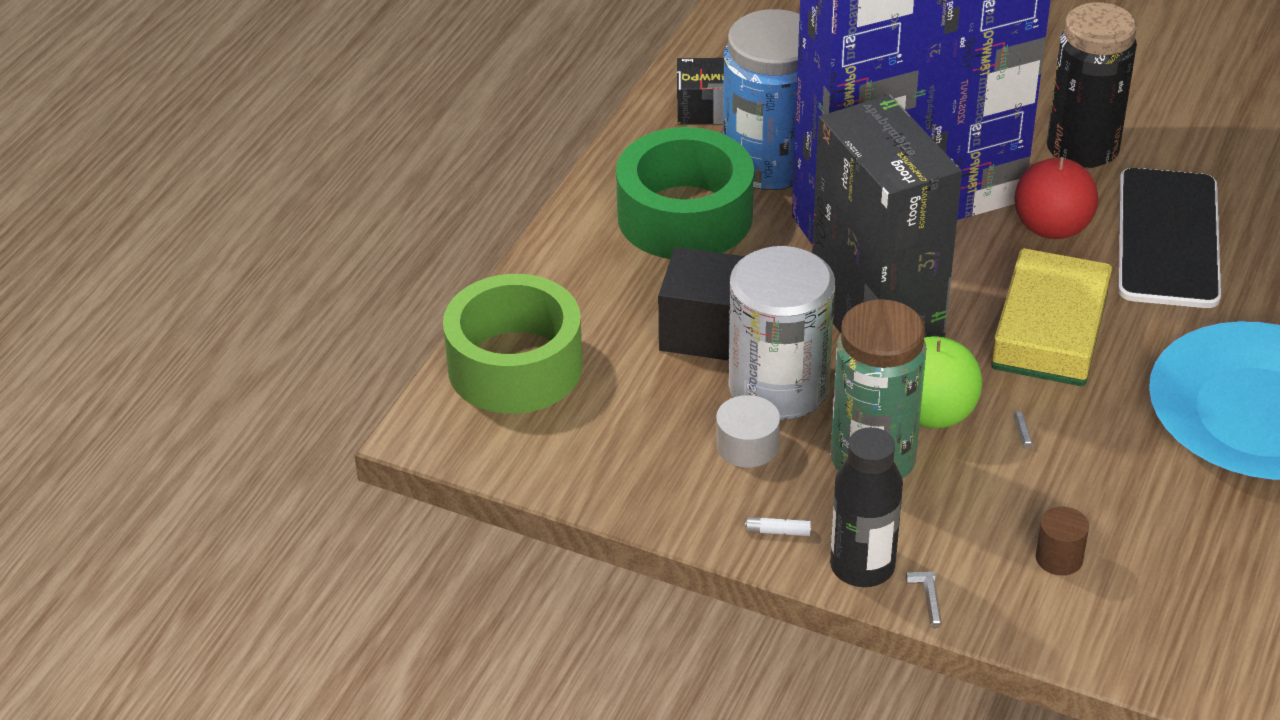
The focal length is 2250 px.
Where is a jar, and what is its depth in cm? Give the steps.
Position in the image: (879, 378)
Edges: (835, 383), (922, 391)
Apparent size = √((922 − 835)² + (391 − 383)²) = 87 px
Real size ≈ 5.9 cm
Depth = focal length × real size / apparent size = 2250 × 5.9 / 87 = 152.6 cm
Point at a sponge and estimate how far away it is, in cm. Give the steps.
Position in the image: (1051, 317)
Edges: (1003, 307), (1099, 326)
Apparent size = √((1099 − 1003)² + (326 − 307)²) = 98 px
Real size ≈ 7.2 cm
Depth = focal length × real size / apparent size = 2250 × 7.2 / 98 = 165.3 cm
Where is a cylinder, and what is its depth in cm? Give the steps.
Position in the image: (1062, 541)
Edges: (1056, 574), (1067, 507)
Apparent size = √((1067 − 1056)² + (574 − 507)²) = 68 px
Real size ≈ 4.6 cm
Depth = focal length × real size / apparent size = 2250 × 4.6 / 68 = 152.2 cm
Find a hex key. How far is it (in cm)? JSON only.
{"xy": [929, 594], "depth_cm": 150.6}
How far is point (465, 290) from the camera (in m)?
1.676
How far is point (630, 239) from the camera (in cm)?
178.5
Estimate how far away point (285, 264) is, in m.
3.007
